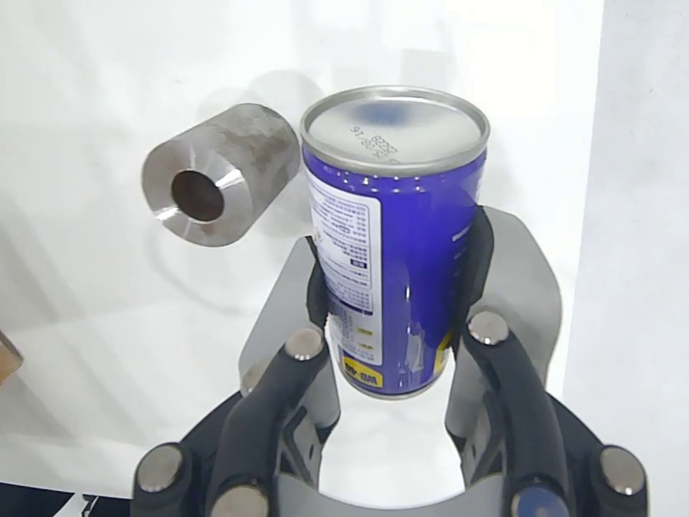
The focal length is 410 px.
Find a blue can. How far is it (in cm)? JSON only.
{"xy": [393, 159], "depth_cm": 8.5}
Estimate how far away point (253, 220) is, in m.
0.14
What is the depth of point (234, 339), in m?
0.23
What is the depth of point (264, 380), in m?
0.08
